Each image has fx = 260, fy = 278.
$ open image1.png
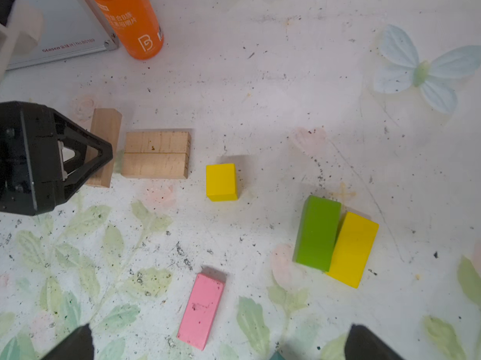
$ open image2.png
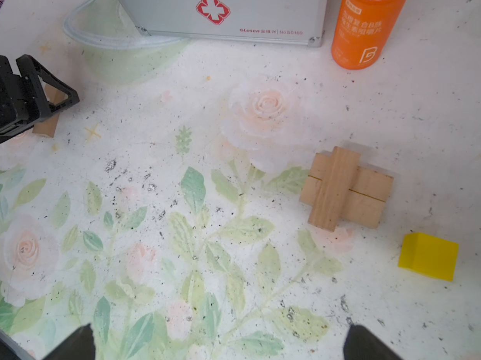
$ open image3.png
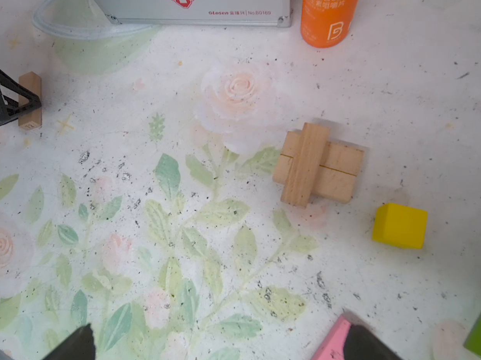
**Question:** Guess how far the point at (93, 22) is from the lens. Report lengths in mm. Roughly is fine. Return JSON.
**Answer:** {"value_mm": 376}

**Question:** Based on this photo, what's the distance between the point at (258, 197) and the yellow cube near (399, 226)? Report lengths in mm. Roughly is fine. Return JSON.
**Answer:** {"value_mm": 127}

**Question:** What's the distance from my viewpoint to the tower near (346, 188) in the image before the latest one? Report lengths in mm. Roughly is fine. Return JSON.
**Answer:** {"value_mm": 252}

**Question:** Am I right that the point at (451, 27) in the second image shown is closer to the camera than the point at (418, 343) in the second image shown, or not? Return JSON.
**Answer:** {"value": false}

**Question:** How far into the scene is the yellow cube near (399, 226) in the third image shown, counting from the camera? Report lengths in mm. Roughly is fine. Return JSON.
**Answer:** {"value_mm": 227}

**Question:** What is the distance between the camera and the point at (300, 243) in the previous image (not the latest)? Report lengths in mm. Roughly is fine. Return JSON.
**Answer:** {"value_mm": 275}

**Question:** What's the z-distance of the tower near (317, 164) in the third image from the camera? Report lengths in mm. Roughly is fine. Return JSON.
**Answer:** {"value_mm": 249}

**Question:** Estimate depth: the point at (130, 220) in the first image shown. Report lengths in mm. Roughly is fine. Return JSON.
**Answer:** {"value_mm": 285}

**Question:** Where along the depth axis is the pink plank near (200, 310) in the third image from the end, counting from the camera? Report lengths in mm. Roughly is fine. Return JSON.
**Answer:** {"value_mm": 243}

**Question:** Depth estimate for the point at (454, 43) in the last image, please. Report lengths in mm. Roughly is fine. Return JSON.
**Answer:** {"value_mm": 286}

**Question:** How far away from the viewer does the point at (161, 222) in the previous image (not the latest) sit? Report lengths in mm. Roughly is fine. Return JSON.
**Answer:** {"value_mm": 306}

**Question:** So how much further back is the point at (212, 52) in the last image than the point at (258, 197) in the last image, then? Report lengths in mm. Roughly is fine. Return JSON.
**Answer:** {"value_mm": 50}

